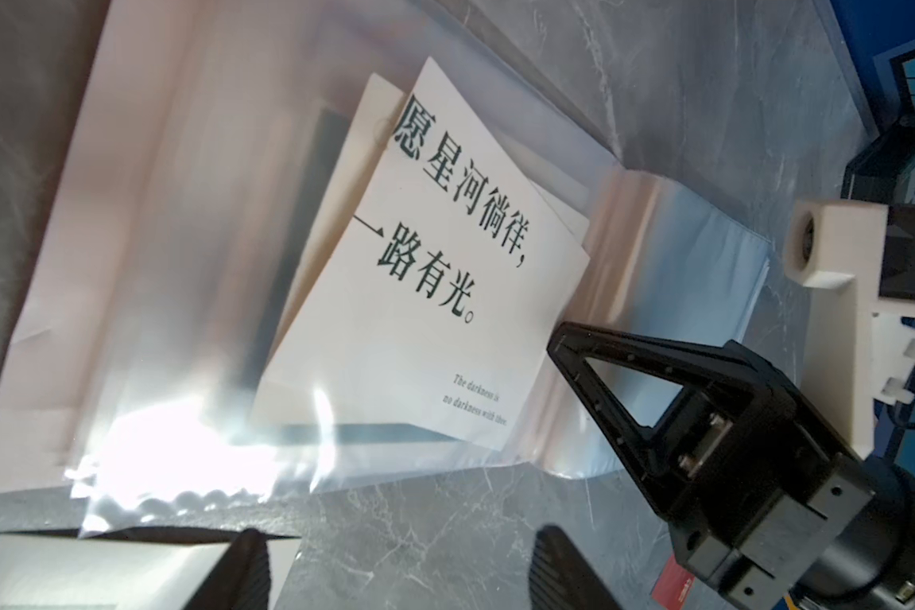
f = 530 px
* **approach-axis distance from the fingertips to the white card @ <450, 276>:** 3.7 inches
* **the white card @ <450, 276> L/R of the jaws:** Right
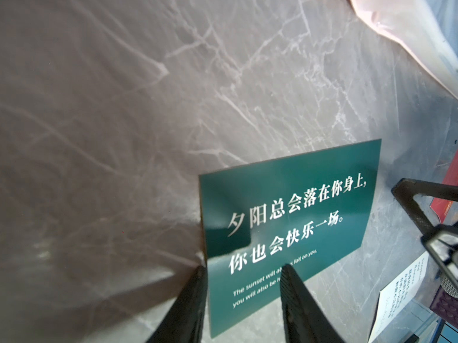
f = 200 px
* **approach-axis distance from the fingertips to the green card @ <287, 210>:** 1.2 inches
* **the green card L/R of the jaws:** Right
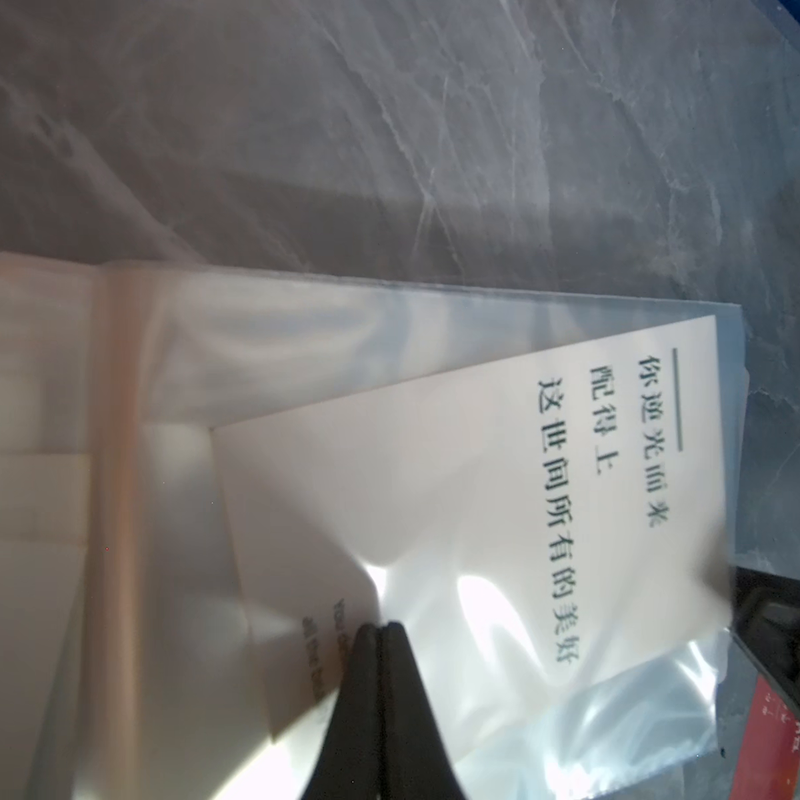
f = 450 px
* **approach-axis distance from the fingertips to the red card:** 3.2 inches
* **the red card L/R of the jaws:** Right
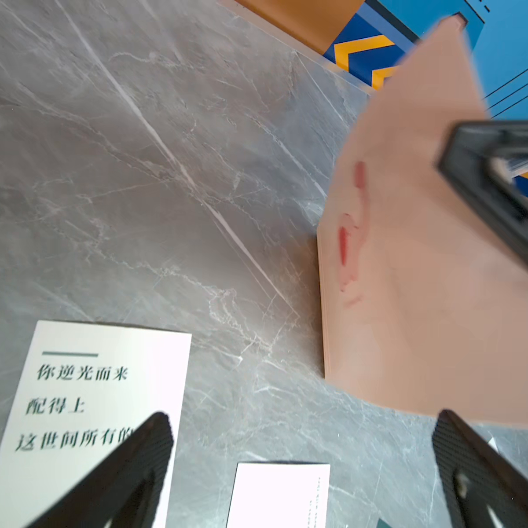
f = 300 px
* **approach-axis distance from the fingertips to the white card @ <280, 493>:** 2.8 inches
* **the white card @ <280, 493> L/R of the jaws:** Left
